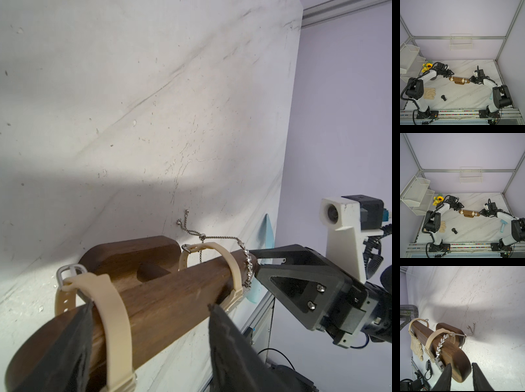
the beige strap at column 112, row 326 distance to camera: 9.7 centimeters.
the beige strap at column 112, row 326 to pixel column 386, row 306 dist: 32.0 centimeters.
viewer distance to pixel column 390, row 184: 61.0 centimeters.
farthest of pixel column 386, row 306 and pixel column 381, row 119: Pixel column 381, row 119.
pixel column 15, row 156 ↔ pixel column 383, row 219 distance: 36.7 centimeters.
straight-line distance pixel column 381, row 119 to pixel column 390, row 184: 14.4 centimeters.
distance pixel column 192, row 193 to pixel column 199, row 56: 15.9 centimeters.
